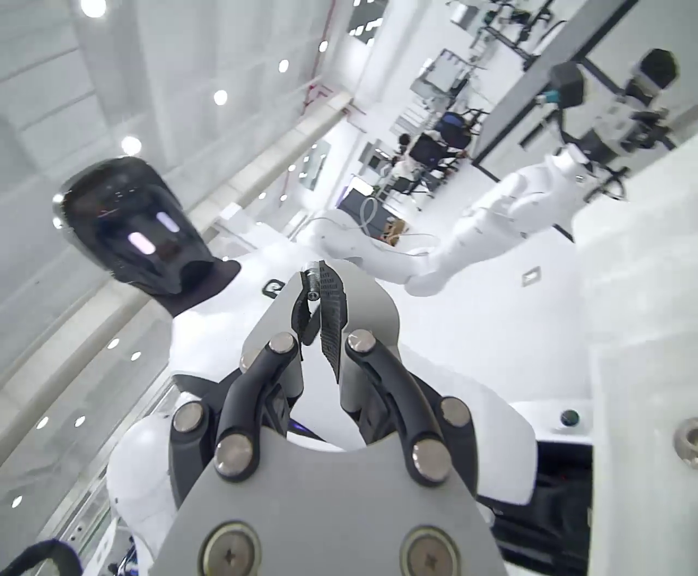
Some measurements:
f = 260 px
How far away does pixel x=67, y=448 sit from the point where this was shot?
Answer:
432 centimetres
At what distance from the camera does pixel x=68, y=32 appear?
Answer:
209 centimetres
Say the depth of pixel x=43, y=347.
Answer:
325 centimetres
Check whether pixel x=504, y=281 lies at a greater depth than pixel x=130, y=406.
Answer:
nope
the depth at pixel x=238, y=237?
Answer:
497 centimetres
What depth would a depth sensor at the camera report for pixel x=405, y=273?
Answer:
62 centimetres
